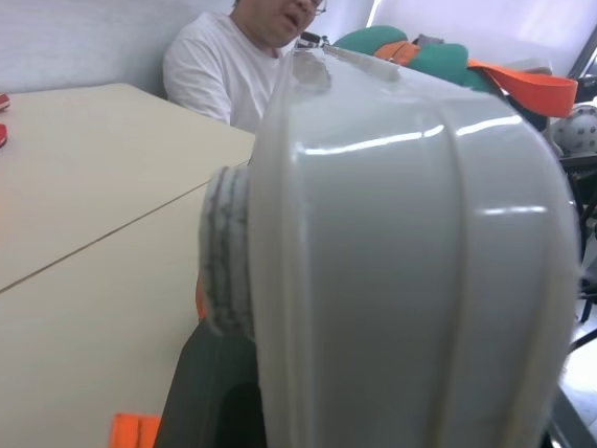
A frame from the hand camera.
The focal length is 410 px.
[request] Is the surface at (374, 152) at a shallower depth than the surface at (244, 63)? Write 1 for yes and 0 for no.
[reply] 1
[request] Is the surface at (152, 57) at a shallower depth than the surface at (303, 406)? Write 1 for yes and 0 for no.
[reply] 0
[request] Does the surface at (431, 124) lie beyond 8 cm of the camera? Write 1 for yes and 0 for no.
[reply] 0
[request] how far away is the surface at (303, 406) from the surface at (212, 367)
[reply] approx 1.7 cm
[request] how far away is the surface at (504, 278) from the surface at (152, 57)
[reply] I get 93.1 cm.
